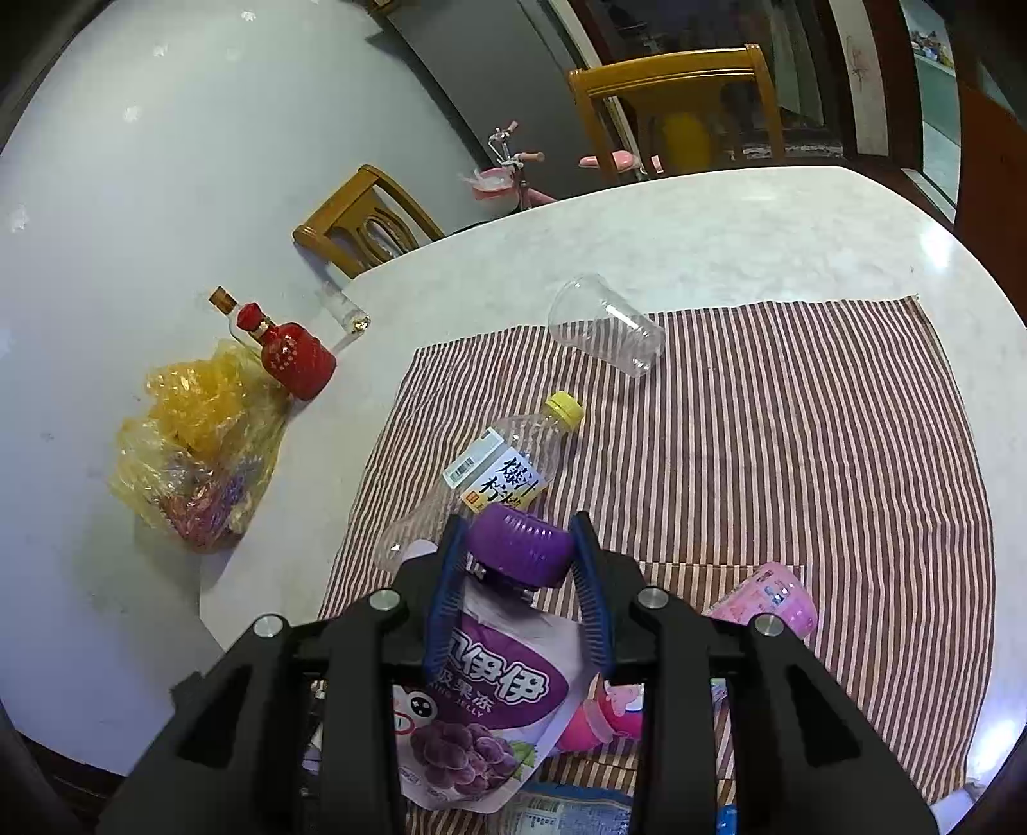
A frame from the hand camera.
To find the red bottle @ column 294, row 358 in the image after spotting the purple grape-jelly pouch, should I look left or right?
left
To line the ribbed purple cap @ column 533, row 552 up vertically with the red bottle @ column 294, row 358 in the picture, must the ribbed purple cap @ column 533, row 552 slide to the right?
no
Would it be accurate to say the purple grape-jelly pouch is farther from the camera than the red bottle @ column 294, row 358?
no
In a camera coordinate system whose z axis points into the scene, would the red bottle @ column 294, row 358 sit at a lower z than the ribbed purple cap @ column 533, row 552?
no
